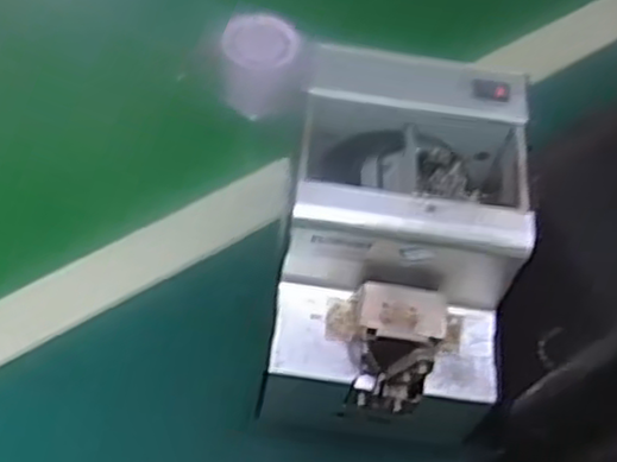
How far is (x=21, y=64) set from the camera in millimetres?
929

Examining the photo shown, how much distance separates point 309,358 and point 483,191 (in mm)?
150

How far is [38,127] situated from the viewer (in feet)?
3.116

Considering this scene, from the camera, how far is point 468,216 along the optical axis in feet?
1.461

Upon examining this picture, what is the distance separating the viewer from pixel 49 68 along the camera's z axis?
36.53 inches

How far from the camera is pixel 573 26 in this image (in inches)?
30.31

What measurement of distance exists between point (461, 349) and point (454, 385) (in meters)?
0.022

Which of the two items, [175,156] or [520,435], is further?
[175,156]

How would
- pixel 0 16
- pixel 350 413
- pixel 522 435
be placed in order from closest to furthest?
pixel 522 435 → pixel 350 413 → pixel 0 16

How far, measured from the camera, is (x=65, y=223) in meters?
0.957

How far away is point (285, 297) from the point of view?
1.562ft

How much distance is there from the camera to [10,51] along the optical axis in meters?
0.922

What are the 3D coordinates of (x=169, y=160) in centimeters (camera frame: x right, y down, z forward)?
(-15.4, -7.8, 95.7)

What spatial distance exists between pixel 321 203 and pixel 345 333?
0.077 m

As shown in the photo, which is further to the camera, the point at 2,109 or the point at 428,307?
the point at 2,109

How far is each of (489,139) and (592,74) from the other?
0.759 feet

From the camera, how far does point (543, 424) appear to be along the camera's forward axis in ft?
1.246

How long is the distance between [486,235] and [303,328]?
108mm

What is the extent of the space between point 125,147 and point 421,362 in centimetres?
58.3

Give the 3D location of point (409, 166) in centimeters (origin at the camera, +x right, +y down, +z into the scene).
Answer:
(5.5, -3.5, 48.5)

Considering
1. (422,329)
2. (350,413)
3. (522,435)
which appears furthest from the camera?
(350,413)

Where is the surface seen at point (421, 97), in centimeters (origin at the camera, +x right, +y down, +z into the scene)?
(6.3, -7.4, 49.2)

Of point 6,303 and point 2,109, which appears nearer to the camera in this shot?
point 6,303
